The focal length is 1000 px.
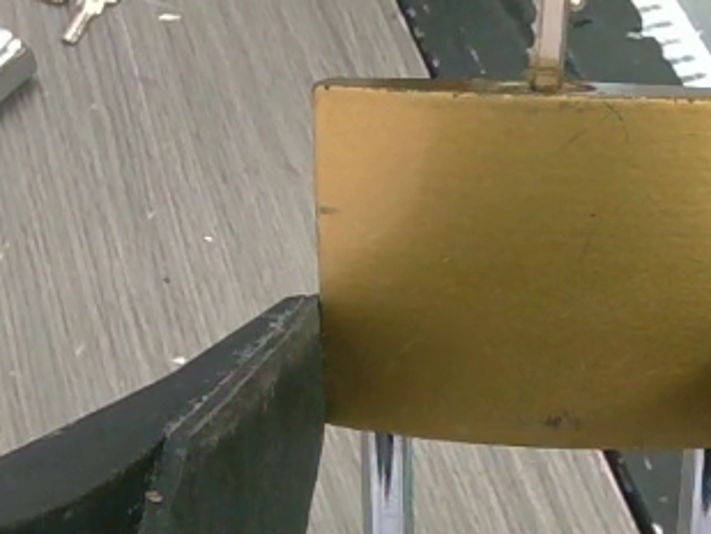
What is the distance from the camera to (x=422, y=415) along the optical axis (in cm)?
14.2

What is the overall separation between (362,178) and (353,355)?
0.084ft

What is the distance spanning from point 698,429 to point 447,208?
0.152 ft

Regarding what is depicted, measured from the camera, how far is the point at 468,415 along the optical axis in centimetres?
14.0

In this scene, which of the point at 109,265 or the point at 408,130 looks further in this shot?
the point at 109,265

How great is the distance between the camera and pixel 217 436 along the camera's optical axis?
0.11 m

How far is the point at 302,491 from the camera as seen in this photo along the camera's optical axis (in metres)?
0.14

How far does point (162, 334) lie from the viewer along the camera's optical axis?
37.4 centimetres

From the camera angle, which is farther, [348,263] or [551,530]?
[551,530]

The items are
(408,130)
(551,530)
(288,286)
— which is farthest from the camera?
(288,286)

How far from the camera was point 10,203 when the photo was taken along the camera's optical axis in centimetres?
39.8

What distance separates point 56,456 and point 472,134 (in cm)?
6.2

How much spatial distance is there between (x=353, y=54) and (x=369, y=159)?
12.29 inches

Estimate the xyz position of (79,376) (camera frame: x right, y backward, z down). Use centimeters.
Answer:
(-9.1, -36.6, 3.6)

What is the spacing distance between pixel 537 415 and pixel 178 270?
26.4 centimetres

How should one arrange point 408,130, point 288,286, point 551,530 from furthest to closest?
point 288,286 → point 551,530 → point 408,130

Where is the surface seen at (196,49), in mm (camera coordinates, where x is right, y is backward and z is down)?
(-64, -435, -92)

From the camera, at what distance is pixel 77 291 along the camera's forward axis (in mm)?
381

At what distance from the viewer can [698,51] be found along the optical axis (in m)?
0.44

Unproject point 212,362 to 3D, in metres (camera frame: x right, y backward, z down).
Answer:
(-0.016, -0.125, 0.011)

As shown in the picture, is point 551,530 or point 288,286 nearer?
point 551,530

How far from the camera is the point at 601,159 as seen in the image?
4.95 inches

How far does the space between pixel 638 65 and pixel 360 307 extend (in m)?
0.33
